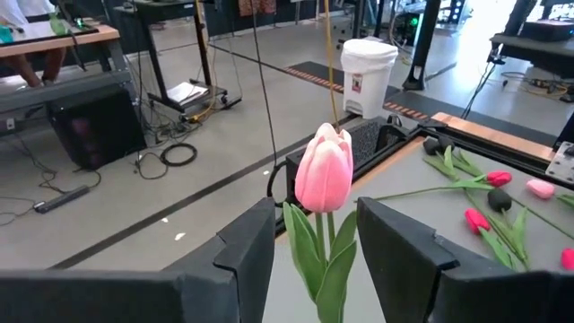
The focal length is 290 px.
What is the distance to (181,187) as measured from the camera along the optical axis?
6.320ft

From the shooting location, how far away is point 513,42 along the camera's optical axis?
1057 millimetres

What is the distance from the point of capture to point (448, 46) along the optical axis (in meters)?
4.392

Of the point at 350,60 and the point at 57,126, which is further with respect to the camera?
the point at 350,60

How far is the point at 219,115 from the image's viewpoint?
2.777 metres

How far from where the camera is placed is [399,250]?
0.073 metres

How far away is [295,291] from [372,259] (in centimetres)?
38.2

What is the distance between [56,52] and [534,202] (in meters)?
3.429

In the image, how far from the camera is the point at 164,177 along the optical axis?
202.0 centimetres

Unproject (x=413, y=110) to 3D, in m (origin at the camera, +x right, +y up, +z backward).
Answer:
(1.179, 0.507, -2.742)

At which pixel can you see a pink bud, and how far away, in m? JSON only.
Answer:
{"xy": [324, 175], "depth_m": 0.164}

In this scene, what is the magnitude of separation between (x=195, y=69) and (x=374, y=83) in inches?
87.11

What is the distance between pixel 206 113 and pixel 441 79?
2.683 m

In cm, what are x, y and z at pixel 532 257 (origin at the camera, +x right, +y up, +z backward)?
(39.7, -15.3, -46.9)

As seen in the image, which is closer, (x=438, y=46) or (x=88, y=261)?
(x=88, y=261)

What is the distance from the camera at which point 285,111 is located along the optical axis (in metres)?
2.800

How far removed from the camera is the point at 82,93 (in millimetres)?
2013

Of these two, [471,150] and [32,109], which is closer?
[471,150]
